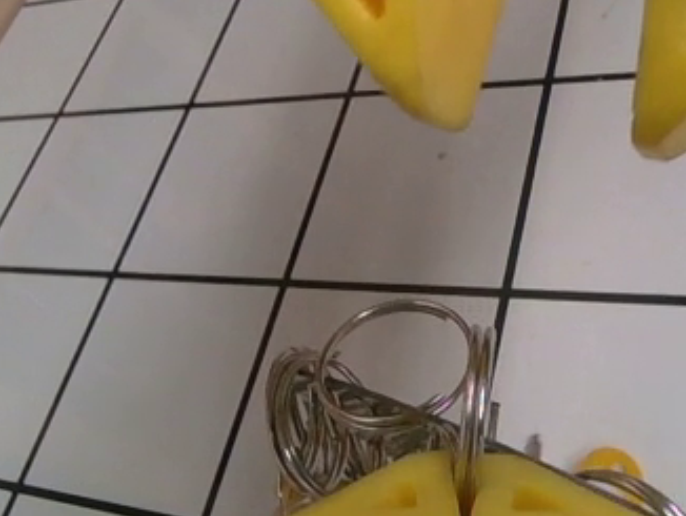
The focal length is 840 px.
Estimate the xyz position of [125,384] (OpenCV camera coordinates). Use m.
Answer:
(-0.092, 0.053, 0.375)

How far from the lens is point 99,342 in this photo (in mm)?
396

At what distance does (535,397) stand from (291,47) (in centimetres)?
23.8

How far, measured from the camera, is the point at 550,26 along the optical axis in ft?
1.172

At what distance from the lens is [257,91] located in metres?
0.430

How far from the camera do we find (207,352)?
362 millimetres

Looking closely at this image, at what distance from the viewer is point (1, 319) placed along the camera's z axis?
17.20 inches

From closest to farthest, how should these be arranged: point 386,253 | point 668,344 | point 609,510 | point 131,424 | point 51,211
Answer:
point 609,510, point 668,344, point 386,253, point 131,424, point 51,211

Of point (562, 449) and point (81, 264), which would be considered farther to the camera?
point (81, 264)

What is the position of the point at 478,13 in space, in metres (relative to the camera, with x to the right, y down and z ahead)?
(0.015, -0.028, 0.092)

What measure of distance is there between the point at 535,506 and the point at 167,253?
338 mm

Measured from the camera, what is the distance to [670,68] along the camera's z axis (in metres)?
0.070

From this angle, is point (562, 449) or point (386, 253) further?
point (386, 253)

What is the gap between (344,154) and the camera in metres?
0.379

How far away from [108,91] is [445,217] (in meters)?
0.250

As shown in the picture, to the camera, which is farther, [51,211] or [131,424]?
[51,211]

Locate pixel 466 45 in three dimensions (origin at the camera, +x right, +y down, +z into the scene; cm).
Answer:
(1.4, -2.4, 9.0)

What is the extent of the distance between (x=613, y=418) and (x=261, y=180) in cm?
20.2

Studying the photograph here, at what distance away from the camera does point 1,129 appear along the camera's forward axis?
52.6cm

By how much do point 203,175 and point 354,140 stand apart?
8.3 centimetres

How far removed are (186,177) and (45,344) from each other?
10.1 centimetres

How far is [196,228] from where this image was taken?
401 millimetres

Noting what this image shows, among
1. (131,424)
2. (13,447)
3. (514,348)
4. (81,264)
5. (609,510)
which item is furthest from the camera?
(81,264)
